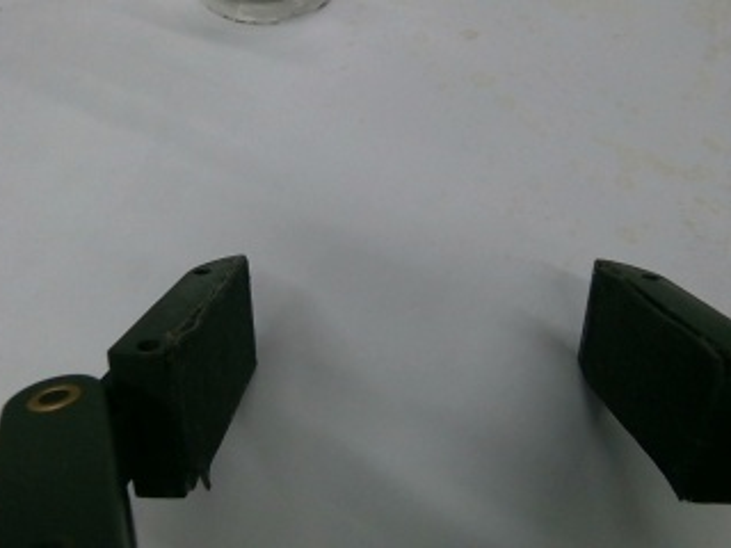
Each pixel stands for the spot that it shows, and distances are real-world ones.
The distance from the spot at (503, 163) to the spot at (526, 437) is 7.0 cm.
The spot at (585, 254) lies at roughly 11.7 cm from the camera.
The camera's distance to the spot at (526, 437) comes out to 9.7 cm.
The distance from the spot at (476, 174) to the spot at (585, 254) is 3.4 cm.
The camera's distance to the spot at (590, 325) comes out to 9.0 cm.
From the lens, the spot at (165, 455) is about 6.4 cm away.
